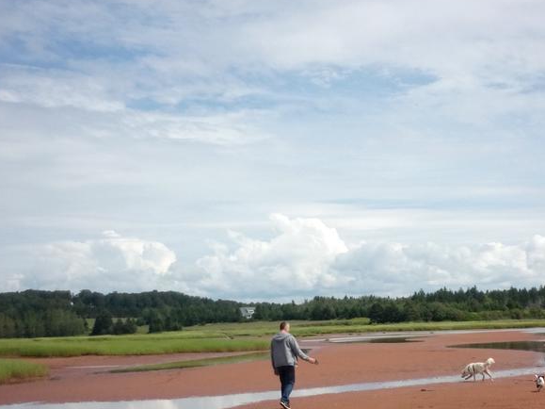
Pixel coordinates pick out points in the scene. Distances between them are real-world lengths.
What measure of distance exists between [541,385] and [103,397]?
18732 mm

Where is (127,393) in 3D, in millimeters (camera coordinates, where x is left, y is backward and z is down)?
(6446, -33421, 8538)

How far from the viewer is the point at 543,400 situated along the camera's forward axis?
814 inches

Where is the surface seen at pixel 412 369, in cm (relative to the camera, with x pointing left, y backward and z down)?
(-735, -3784, 873)

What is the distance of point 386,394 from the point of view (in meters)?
25.5

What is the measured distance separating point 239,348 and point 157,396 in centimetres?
3480

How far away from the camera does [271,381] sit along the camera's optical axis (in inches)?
1381

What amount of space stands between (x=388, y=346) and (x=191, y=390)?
33.8 meters

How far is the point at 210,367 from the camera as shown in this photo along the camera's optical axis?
153 feet

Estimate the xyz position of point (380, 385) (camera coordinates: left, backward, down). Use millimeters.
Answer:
(-4509, -30130, 7602)

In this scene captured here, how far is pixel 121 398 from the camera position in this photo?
31.6m

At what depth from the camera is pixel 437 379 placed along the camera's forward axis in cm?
3190

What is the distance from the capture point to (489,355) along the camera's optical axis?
151 feet

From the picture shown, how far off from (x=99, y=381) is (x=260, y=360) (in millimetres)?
14074

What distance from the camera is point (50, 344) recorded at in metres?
72.6

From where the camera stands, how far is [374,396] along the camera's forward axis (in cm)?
2509

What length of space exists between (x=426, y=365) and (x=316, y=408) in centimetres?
2013

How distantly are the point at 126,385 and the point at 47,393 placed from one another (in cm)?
374
